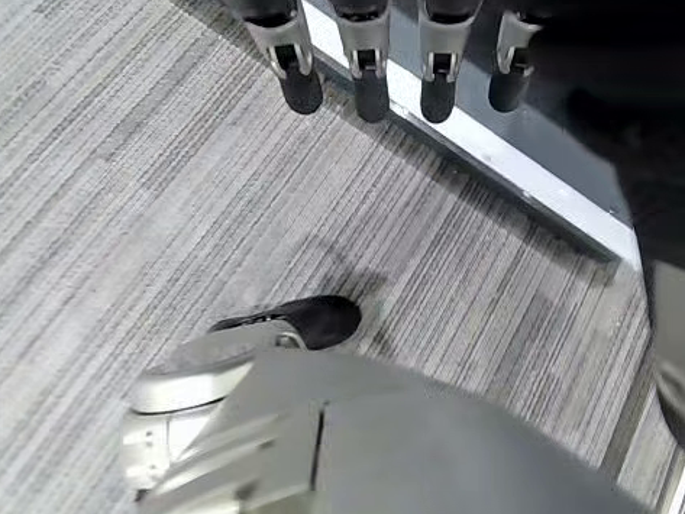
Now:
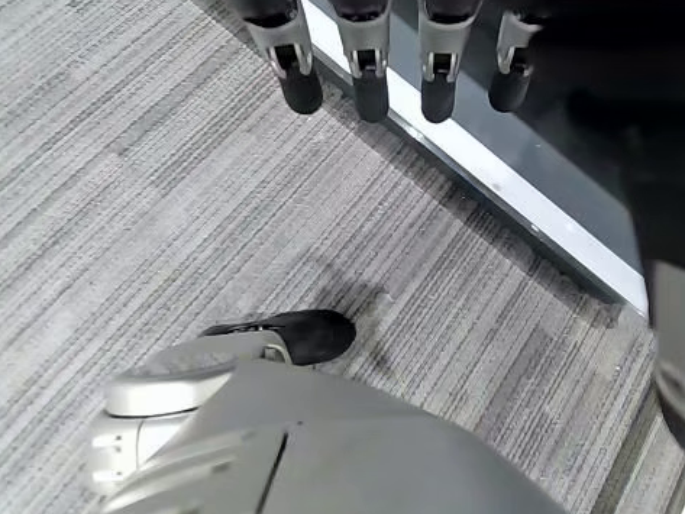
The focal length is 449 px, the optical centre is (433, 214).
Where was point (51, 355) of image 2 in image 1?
[64, 364]
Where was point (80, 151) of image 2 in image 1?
[66, 159]
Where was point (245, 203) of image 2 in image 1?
[239, 197]
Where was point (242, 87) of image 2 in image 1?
[223, 79]
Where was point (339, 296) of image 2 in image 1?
[342, 280]
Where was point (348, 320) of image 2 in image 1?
[352, 303]
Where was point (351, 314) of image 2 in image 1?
[355, 297]
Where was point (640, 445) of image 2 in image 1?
[645, 395]
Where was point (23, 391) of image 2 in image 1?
[40, 402]
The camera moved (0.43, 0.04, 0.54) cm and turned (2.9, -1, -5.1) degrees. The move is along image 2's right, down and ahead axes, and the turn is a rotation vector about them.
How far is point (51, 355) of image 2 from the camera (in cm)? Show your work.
Match in image 1: (64, 364)
Lens distortion: small
With the camera's turn undone = (64, 364) rotated by (-2.9, 1, 5.1) degrees = (58, 354)
Parallax in x = 58 - 51 = 7 px, too small to triangulate
Depth ~ 51.0 cm
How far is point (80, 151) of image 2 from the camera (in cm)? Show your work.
Match in image 1: (66, 159)
Lens distortion: small
With the camera's turn undone = (66, 159) rotated by (-2.9, 1, 5.1) degrees = (86, 151)
Parallax in x = 86 - 80 = 6 px, too small to triangulate
Depth ~ 56.6 cm
